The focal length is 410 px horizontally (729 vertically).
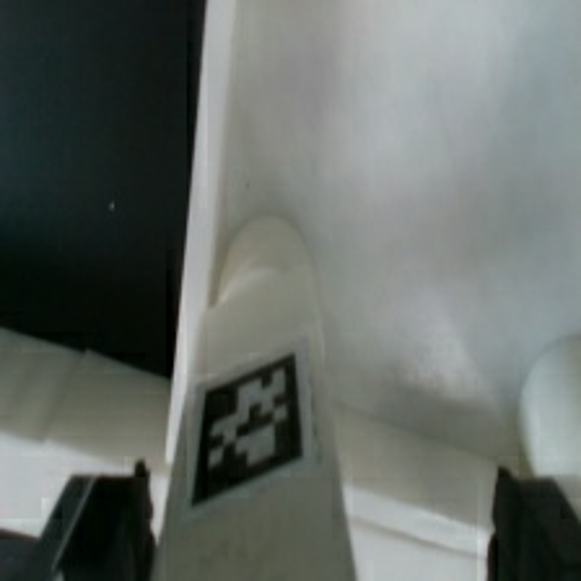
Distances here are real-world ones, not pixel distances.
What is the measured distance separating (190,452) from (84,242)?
81mm

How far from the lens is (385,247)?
14.2cm

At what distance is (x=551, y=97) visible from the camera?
0.13 metres

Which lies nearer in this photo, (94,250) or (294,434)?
(294,434)

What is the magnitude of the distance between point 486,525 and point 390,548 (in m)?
0.03

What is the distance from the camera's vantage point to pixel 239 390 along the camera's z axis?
0.288 feet

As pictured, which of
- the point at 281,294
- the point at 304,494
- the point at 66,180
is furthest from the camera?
the point at 66,180

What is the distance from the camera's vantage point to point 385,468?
0.14m

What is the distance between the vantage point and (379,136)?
0.436 ft

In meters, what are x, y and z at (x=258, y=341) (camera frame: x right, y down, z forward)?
(-0.009, 0.007, 0.098)

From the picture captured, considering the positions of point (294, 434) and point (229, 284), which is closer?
point (294, 434)

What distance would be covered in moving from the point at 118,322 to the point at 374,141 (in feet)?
0.31

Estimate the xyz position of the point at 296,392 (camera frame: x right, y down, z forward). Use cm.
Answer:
(0.0, 1.2, 8.3)

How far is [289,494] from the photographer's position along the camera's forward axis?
69mm

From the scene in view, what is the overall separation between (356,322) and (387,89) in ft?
0.15

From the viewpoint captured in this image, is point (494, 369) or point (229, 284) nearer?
point (229, 284)

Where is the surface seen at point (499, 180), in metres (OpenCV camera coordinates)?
(0.069, -0.020, 0.139)

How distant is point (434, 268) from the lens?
0.14 m

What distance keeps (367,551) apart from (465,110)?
0.09 meters

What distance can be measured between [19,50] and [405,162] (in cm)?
12.1

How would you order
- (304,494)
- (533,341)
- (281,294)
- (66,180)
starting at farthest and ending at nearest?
(533,341) > (66,180) > (281,294) > (304,494)

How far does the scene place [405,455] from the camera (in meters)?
0.15

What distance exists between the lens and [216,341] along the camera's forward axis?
0.336ft
